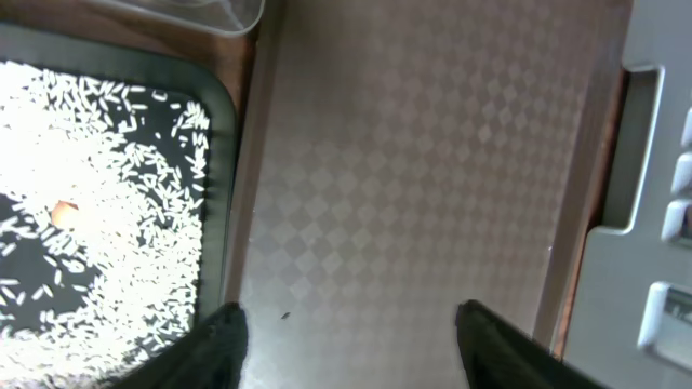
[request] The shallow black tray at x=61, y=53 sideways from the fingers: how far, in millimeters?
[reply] Left: 130 mm
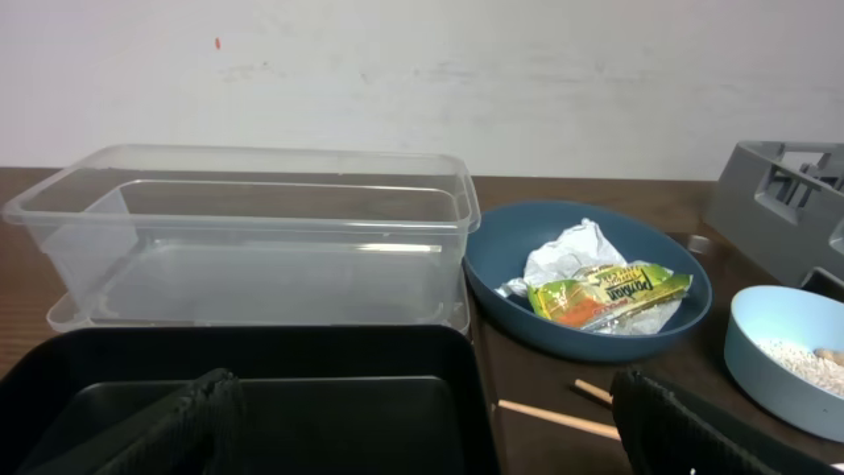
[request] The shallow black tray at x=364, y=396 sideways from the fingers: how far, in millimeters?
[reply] Left: 40 mm
